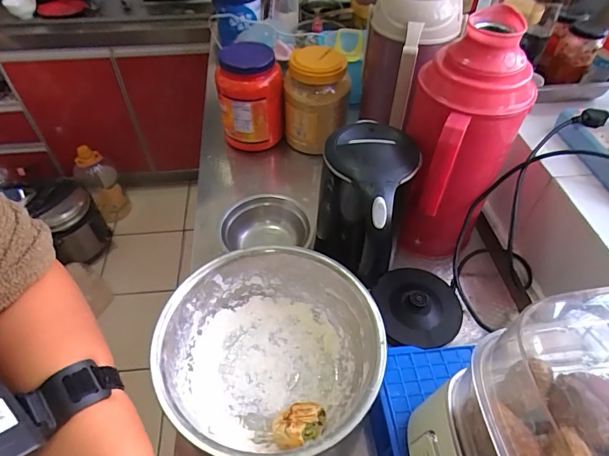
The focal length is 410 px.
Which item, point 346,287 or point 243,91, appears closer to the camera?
point 346,287

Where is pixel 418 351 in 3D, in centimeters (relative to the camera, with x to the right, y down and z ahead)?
(14.9, 16.3, 53.9)

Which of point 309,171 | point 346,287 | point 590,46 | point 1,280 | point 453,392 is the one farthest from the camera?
point 309,171

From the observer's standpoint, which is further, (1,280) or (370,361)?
(370,361)

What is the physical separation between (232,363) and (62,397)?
1.062 ft

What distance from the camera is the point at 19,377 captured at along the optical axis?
31.1 centimetres

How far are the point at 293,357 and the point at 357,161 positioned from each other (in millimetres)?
306

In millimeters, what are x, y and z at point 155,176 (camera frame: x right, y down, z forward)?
(-762, -262, 2067)

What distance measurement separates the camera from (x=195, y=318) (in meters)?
0.60

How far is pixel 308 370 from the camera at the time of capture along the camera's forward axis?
60.6 cm

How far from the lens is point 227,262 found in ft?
2.00

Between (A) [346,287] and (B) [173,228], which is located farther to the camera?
(B) [173,228]

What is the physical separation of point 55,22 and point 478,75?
168.1cm

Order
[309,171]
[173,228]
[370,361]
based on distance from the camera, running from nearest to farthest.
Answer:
[370,361] → [309,171] → [173,228]

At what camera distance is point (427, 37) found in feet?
2.30

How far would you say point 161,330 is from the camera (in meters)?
0.52

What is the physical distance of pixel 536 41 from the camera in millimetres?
745

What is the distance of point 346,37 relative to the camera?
1159 mm

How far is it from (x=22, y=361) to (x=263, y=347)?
36.1 centimetres

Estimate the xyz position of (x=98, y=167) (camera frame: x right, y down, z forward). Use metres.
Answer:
(-0.908, -0.267, 1.783)

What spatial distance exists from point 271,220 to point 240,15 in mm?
738

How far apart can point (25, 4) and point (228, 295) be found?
1.57 m

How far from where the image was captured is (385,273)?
70.8 centimetres
